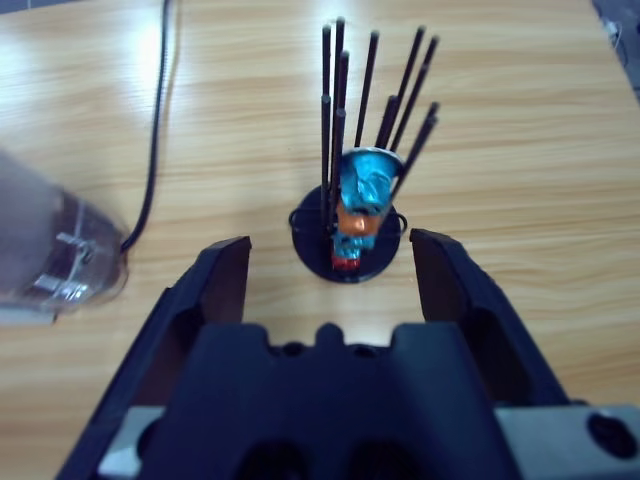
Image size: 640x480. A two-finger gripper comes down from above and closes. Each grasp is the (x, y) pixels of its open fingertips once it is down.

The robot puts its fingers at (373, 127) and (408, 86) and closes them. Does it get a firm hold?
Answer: No

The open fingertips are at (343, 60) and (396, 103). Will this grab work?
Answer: Yes

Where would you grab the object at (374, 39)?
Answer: [[346, 82], [385, 87]]

